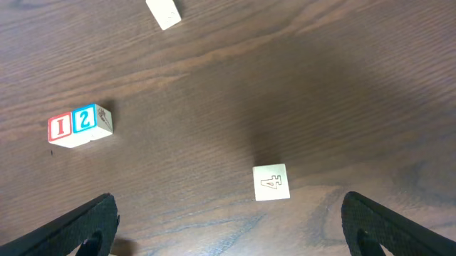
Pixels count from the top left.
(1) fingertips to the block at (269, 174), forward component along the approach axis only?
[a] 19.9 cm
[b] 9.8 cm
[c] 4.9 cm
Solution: b
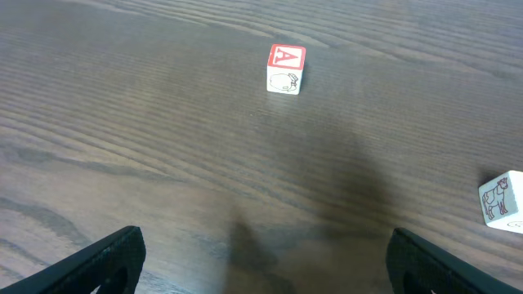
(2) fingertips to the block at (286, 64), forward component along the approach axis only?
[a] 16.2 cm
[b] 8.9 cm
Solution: a
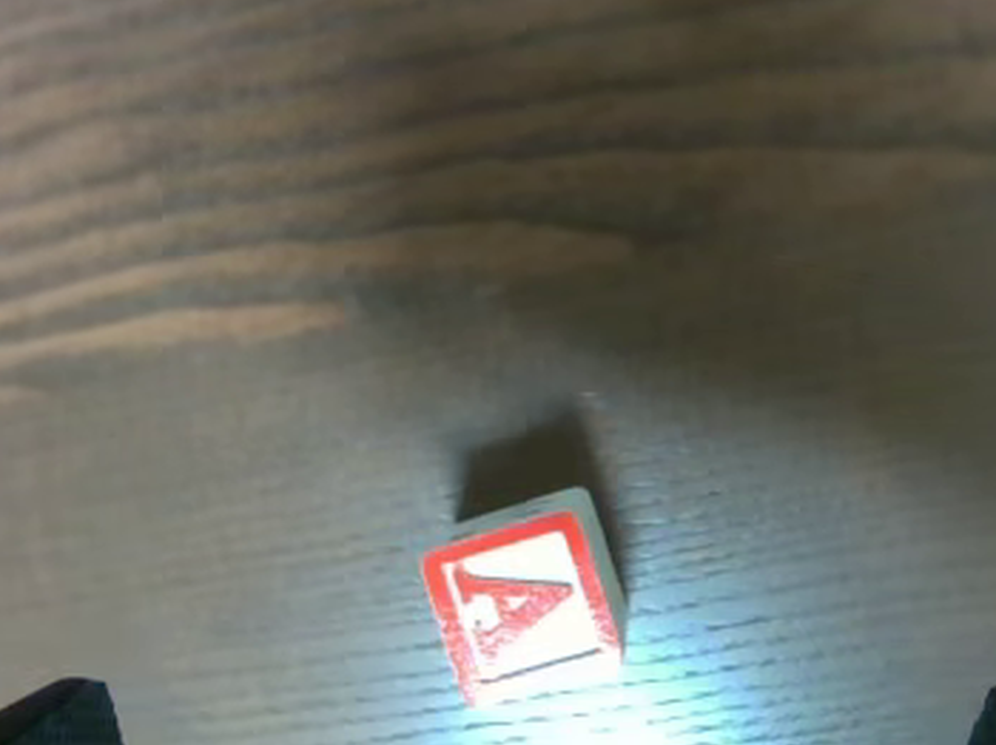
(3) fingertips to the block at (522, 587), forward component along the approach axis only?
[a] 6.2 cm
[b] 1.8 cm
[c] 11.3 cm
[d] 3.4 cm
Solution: a
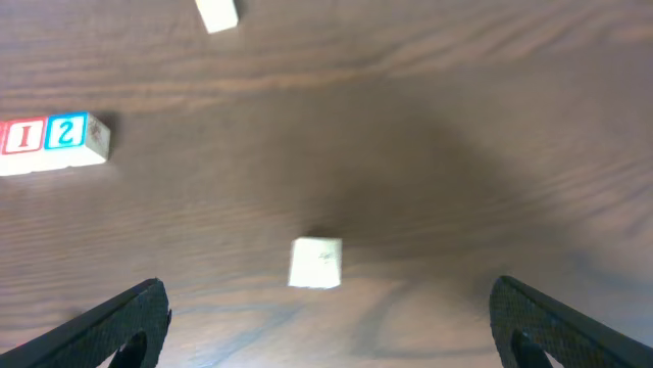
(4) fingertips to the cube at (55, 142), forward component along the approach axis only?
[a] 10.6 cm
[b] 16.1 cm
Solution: b
